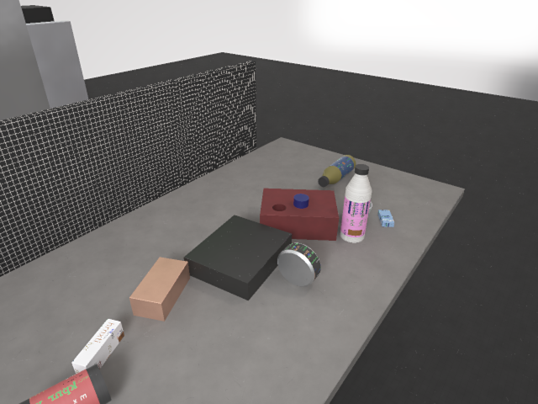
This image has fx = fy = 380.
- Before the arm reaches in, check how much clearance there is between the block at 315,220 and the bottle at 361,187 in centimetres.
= 1.2
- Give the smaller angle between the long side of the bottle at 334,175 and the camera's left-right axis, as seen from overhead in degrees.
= 54
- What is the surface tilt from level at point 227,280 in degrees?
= 89
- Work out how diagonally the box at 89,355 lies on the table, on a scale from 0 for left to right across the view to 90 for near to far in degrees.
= 75
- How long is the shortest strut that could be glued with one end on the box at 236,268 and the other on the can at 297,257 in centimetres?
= 1.4
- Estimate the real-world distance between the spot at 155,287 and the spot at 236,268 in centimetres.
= 15.4
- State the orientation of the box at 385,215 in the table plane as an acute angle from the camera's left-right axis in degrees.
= 87
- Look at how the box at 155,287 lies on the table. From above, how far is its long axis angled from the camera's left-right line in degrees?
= 77
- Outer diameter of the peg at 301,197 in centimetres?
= 3.6
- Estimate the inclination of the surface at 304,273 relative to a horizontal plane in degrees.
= 90
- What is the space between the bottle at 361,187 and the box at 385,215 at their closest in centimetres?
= 6.1
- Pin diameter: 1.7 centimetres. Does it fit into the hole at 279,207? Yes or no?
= yes
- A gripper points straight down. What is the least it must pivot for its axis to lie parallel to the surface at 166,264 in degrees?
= 90
